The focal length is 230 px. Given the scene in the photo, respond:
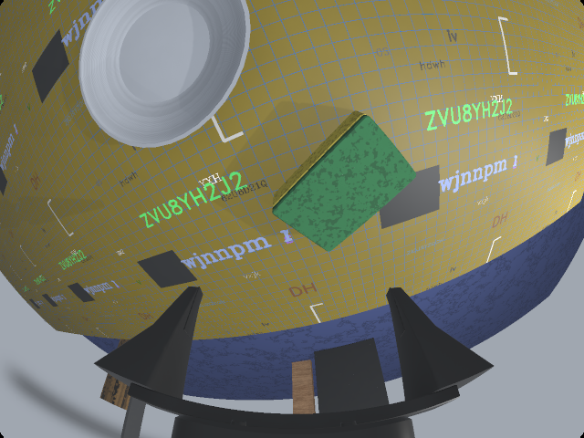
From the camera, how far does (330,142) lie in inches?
6.22

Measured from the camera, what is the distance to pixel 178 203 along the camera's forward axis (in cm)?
20.3

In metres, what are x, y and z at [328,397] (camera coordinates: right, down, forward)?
(0.325, 1.567, 1.526)

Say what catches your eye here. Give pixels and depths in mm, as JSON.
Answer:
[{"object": "sponge", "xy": [343, 182], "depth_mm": 163}, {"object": "plate", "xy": [161, 66], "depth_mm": 128}]

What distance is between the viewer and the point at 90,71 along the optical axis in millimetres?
105

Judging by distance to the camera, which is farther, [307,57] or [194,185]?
[194,185]

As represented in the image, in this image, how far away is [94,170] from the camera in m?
0.175

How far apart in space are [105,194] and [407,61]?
0.325 metres

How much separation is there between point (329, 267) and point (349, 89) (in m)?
0.189

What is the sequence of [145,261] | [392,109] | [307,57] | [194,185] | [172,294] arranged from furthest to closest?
1. [172,294]
2. [145,261]
3. [194,185]
4. [392,109]
5. [307,57]

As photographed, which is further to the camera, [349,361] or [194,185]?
[349,361]

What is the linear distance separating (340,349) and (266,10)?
231.4cm

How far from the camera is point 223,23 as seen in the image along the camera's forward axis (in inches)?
4.33

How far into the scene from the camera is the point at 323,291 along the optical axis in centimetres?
28.1

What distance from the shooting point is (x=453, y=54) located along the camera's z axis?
12.3 centimetres

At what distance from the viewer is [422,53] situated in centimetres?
12.8

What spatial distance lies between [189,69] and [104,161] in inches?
5.24

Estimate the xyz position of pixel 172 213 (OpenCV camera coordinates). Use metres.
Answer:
(-0.122, -0.006, 0.209)
